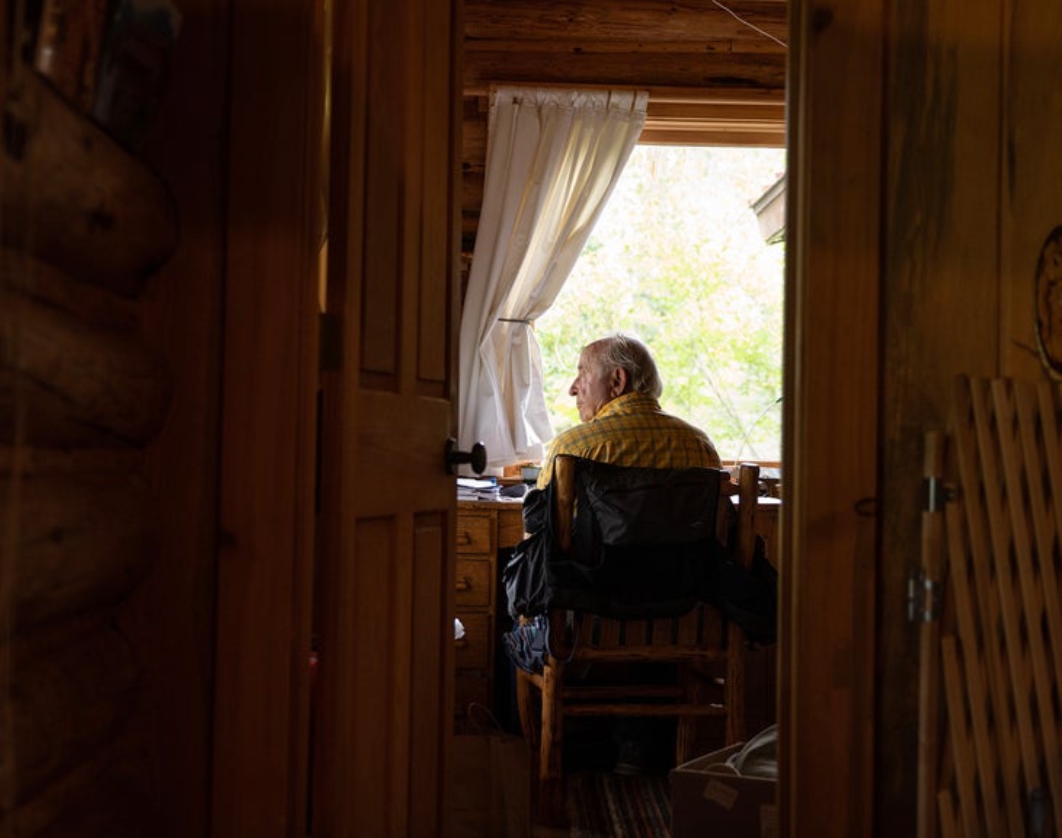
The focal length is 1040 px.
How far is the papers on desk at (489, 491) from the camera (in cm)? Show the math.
Endpoints: (456, 487), (530, 489)
Actual size ≈ 26.3 cm
Size in the image = √((530 - 456)² + (489 - 487)²) = 74 px
Distance from the camera = focal length · actual size / size in the image = 1040 · 26.3 / 74 = 369.6 cm
